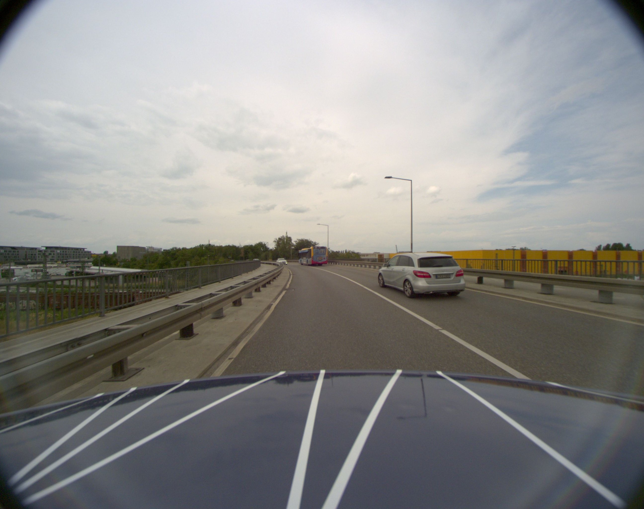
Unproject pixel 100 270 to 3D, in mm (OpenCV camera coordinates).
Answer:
(-61386, 3608, 62398)

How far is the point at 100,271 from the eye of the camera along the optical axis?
62.4 meters

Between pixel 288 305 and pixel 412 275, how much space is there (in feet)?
14.1

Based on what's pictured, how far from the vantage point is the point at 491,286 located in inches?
384

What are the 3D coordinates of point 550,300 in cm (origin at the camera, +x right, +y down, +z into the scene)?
(673, 128, 669)

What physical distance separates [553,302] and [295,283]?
1112cm

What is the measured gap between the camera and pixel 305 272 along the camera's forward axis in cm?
2280

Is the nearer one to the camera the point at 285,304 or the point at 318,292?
the point at 285,304

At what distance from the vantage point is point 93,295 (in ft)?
16.9

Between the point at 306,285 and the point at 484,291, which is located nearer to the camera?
the point at 484,291

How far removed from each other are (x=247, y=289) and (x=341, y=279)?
8.20m

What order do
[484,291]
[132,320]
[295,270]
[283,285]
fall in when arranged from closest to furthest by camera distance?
[132,320] → [484,291] → [283,285] → [295,270]

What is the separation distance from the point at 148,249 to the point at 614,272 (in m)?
69.7

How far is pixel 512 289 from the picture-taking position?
8.23 m

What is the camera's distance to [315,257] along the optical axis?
34867 mm

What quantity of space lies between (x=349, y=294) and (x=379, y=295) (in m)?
1.21

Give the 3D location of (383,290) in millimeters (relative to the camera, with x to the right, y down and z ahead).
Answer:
(2716, 1510, 10175)

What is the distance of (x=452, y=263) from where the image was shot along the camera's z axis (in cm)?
629

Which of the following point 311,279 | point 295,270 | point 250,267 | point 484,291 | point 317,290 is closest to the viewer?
point 484,291

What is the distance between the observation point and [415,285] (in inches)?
278

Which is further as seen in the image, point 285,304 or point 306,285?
point 306,285

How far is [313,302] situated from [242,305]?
2413 millimetres

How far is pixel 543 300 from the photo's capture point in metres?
6.73
